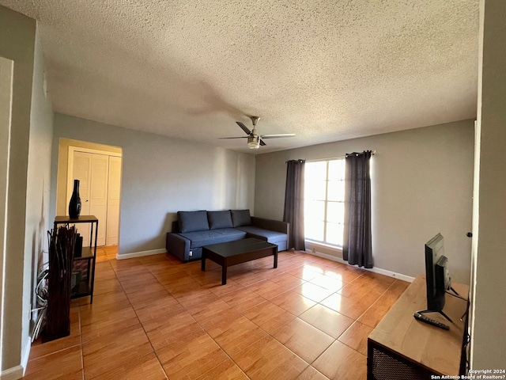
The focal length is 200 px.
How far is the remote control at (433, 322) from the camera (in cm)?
130.3
